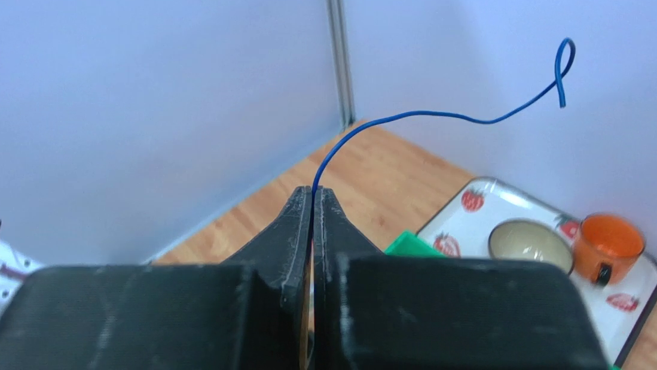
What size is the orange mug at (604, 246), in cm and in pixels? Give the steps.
Physical size ≈ 11.5 cm
Edge pixels: (584, 276), (624, 219)
Size in pixels = √((624 − 584)² + (276 − 219)²) = 70 px
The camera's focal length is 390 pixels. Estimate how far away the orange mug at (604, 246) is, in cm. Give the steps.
Distance = focal length × physical size ÷ size in pixels = 390 × 11.5 ÷ 70 = 64.1 cm
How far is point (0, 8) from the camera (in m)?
0.546
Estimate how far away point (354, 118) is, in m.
1.130
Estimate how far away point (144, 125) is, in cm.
75.9
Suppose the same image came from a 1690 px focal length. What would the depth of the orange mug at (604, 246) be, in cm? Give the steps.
Distance = focal length × physical size ÷ size in pixels = 1690 × 11.5 ÷ 70 = 277.6 cm
